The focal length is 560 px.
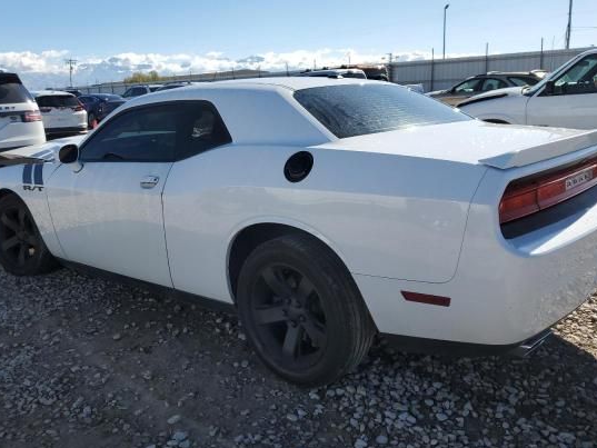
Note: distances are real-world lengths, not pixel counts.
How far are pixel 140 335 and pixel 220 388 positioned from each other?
2.91 feet

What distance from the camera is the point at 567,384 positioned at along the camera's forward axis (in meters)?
2.85

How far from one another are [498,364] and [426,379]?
432mm

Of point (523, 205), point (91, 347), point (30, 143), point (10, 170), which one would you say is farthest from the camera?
point (30, 143)

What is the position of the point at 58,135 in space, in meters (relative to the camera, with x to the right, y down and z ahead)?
(-5.35, -1.98, 12.44)

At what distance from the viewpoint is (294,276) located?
2897 mm

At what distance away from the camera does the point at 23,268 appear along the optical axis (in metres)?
4.67

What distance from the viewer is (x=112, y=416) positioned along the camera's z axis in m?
2.76

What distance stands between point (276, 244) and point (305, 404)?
808mm

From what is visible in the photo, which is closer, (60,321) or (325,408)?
(325,408)

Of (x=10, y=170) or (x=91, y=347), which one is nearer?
(x=91, y=347)

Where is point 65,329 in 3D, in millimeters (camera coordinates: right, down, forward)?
(-1557, 704, 3724)

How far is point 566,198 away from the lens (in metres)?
2.67

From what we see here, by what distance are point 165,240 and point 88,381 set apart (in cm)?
89

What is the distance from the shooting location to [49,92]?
545 inches

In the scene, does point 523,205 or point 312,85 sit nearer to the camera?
point 523,205

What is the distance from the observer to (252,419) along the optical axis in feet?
8.81

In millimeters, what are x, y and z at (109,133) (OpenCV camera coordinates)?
(-1305, -622, 3856)

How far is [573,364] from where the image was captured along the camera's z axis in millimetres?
3020

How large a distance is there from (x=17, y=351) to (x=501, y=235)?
2.91 meters

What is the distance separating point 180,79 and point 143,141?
52.4 meters

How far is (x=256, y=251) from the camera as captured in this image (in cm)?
286

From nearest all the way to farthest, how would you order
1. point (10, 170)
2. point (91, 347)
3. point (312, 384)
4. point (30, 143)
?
point (312, 384)
point (91, 347)
point (10, 170)
point (30, 143)
